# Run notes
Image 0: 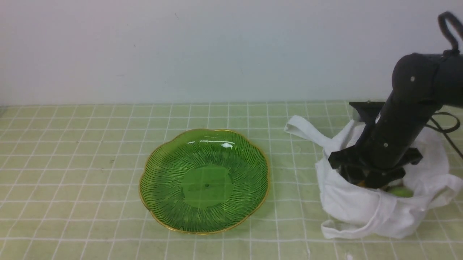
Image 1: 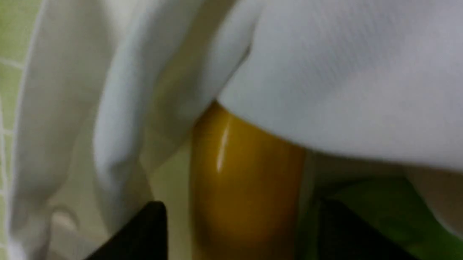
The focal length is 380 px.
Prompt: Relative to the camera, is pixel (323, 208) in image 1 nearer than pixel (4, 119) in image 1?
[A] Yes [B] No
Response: A

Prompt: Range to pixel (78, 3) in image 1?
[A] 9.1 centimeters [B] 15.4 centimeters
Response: B

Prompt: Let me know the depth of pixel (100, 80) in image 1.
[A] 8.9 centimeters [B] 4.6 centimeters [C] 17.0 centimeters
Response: C

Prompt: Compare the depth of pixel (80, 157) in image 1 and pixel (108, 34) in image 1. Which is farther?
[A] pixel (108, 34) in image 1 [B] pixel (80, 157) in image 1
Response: B

